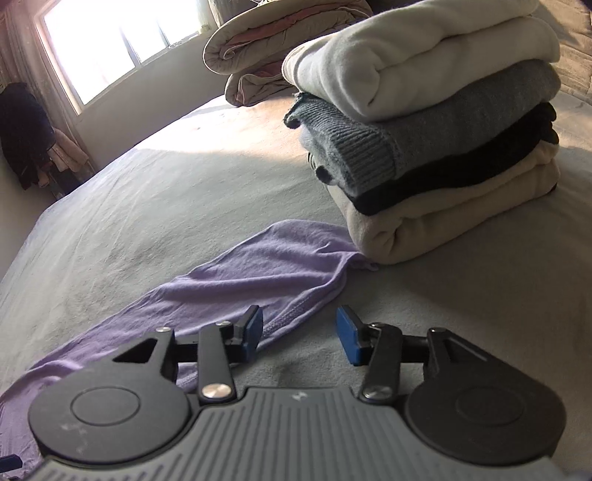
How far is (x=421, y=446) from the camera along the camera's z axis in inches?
1.49

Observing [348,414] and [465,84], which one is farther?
[465,84]

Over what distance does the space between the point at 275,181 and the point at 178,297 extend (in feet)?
0.547

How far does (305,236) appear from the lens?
0.225 metres

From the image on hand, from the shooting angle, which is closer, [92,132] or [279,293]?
[279,293]

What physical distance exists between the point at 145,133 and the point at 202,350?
2505mm

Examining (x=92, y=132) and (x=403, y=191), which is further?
(x=92, y=132)

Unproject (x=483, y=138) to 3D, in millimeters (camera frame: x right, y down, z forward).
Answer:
(96, -56, 111)

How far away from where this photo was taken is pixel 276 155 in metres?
0.359

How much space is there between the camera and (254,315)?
12.2 cm

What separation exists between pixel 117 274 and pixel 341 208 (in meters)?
0.294

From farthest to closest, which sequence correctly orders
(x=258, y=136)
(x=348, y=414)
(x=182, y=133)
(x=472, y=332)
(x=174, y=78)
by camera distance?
(x=174, y=78)
(x=182, y=133)
(x=258, y=136)
(x=472, y=332)
(x=348, y=414)

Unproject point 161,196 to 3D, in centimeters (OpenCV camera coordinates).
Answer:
(-23.3, -8.5, 42.6)

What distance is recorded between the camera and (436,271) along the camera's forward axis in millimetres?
162

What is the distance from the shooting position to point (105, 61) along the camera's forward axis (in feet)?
5.112

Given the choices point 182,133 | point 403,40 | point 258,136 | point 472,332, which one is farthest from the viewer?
point 182,133

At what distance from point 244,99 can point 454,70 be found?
2.344 ft

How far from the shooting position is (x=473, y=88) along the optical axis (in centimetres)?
10.2

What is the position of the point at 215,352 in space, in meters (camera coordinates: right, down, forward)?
(-0.024, 0.031, 0.073)

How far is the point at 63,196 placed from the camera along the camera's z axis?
6.012 ft

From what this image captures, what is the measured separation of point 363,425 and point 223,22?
7.390 ft

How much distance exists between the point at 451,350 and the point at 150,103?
2.515 meters

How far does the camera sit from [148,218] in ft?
1.260
